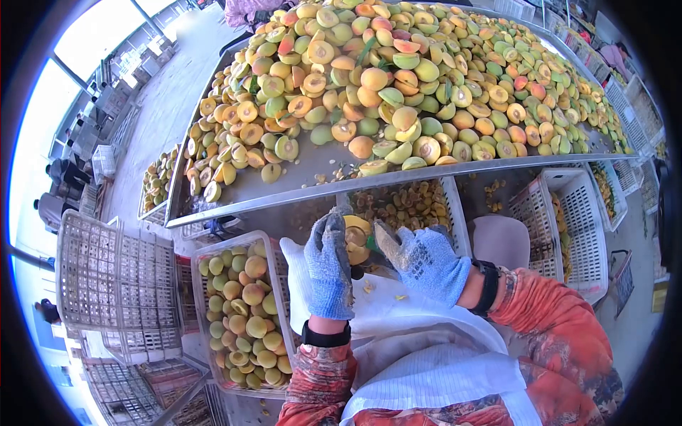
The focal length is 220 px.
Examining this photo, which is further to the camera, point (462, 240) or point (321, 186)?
point (462, 240)

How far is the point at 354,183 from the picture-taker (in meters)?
0.44

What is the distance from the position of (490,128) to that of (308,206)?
727 mm

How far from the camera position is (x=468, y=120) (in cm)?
46.8

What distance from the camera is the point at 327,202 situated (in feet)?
3.03

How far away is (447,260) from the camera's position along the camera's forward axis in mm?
240

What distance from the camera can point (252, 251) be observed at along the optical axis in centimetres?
65.1

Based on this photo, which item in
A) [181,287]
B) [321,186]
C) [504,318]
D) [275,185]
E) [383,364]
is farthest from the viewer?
[181,287]

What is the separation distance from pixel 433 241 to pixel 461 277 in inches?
2.26

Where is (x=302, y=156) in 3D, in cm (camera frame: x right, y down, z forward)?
(-10.9, -16.6, 55.6)

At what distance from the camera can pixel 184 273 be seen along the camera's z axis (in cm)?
68.2

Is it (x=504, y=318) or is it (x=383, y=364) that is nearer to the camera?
(x=504, y=318)

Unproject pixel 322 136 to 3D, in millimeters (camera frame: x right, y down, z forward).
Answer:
(-54, -208, 528)

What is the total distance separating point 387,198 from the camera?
71.4 centimetres

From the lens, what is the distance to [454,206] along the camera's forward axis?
585 mm

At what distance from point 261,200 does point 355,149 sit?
24.9 cm

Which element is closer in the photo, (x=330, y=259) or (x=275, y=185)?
(x=330, y=259)

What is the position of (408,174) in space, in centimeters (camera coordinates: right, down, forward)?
(13.3, -9.1, 42.8)

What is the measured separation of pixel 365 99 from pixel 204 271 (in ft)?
2.51

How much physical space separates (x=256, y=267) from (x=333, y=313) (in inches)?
17.15

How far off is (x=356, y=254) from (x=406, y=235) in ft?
0.22

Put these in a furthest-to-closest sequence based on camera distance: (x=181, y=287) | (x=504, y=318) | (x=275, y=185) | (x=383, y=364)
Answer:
1. (x=181, y=287)
2. (x=275, y=185)
3. (x=383, y=364)
4. (x=504, y=318)

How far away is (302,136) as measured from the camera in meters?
0.58
